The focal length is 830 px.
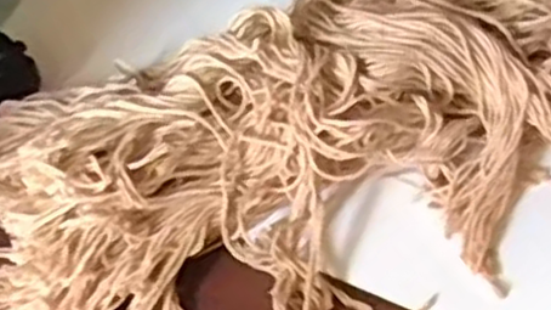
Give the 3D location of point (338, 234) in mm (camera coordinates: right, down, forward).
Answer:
(32, 40, 419)

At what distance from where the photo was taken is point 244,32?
0.418 meters

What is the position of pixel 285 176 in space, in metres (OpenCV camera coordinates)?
(0.005, 0.011, 0.403)

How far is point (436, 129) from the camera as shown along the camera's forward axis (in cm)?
39.7

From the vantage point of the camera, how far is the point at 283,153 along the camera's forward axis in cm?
40.3

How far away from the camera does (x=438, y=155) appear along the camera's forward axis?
40.2cm

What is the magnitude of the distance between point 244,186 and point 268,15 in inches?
3.39

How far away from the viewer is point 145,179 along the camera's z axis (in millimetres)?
389

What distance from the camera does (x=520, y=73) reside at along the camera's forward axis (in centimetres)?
40.2

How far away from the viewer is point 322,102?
39.1cm

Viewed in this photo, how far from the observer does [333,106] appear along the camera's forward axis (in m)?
0.389

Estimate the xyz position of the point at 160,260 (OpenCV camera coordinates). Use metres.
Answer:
(-0.052, 0.049, 0.384)

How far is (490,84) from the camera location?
1.337 feet

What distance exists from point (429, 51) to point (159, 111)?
132 mm
